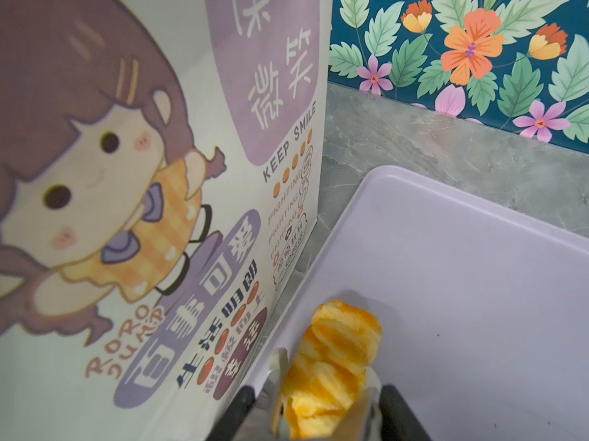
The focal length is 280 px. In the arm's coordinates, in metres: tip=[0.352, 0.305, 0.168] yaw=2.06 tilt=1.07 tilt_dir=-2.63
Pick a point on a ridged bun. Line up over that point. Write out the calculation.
Ridged bun: at (334, 344)
Spot straight below the gripper: (318, 428)
Gap right in the image ≈ 0.013 m
Gap up in the image ≈ 0.044 m
Image right, in the arm's axes = (cos(yaw), sin(yaw)) = (cos(2.06), sin(2.06)) = (-0.470, 0.883)
Image up, in the arm's axes = (-sin(yaw), cos(yaw)) = (-0.883, -0.470)
Move = gap right × image right + gap up × image up = 0.013 × (-0.470, 0.883) + 0.044 × (-0.883, -0.470) = (-0.045, -0.009) m
New position = tip + move = (0.352, 0.305) + (-0.045, -0.009) = (0.307, 0.296) m
Distance to move = √((-0.045)² + (-0.009)²) = 0.046 m
Already lined up (within 0.02 m)? 0.046 ≥ 0.02, so no
